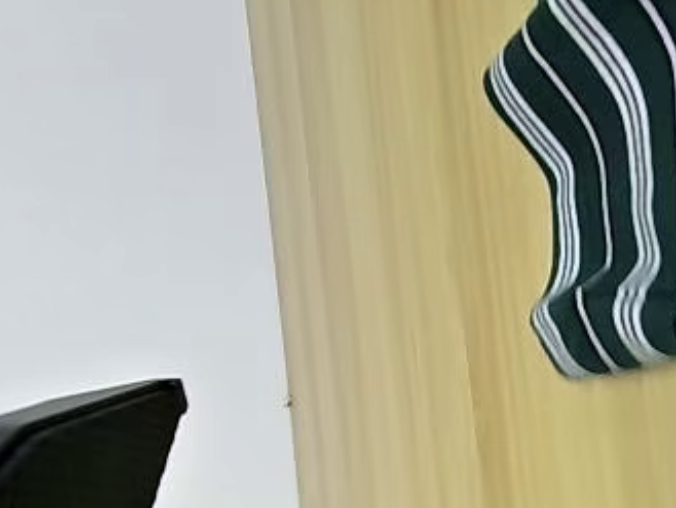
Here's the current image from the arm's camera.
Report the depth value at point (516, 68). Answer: 241 millimetres
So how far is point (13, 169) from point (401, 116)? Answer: 435 millimetres
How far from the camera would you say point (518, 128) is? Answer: 247 millimetres
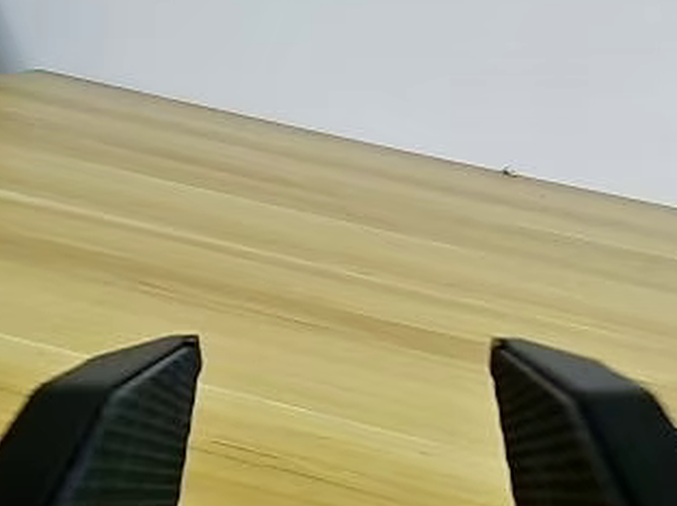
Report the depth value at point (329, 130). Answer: 864 millimetres
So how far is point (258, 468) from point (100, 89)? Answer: 716 millimetres
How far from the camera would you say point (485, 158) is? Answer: 843 millimetres
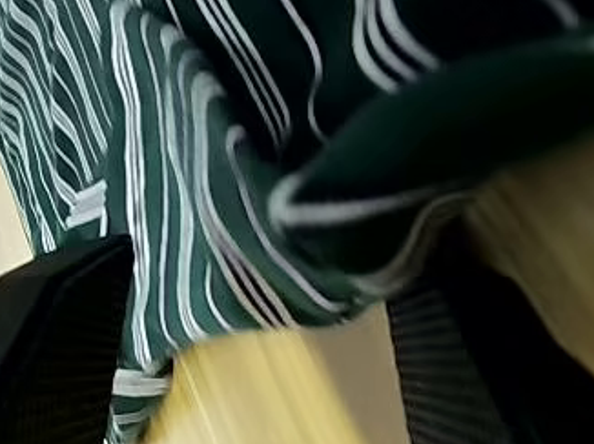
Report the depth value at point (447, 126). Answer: 71 millimetres
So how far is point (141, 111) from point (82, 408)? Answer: 86 millimetres
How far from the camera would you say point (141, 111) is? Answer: 140 millimetres
